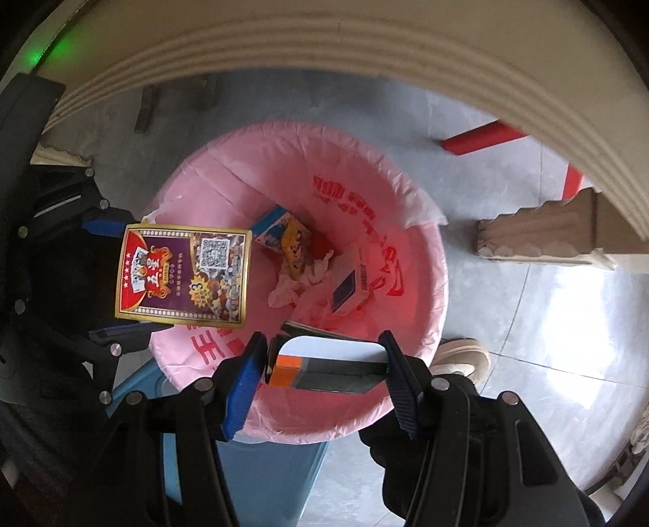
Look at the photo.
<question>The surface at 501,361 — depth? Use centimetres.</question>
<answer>39.5 cm</answer>
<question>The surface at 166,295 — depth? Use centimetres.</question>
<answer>12.4 cm</answer>
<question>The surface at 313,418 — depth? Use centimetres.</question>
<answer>18.2 cm</answer>
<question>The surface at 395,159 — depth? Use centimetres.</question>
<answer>40.1 cm</answer>
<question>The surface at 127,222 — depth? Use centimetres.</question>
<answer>12.2 cm</answer>
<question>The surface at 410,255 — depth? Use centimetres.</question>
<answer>17.7 cm</answer>
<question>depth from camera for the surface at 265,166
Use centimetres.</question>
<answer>20.5 cm</answer>
